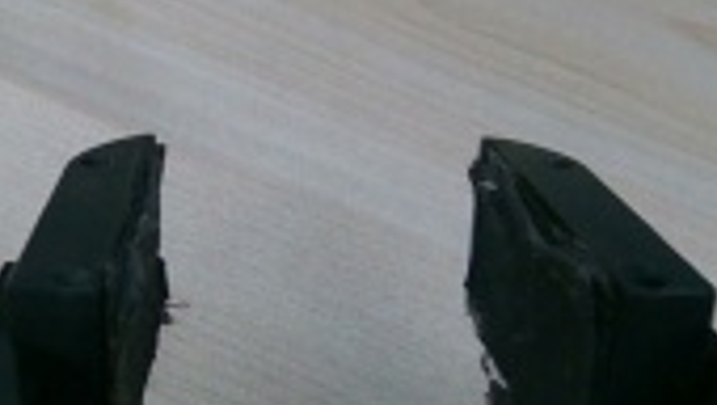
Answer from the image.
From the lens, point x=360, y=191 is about 16.6 cm away.
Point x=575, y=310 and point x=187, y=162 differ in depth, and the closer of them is point x=575, y=310.
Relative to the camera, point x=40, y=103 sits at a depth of 16.5 cm.
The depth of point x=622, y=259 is 7.8 cm.
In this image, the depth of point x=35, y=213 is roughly 15.5 cm.
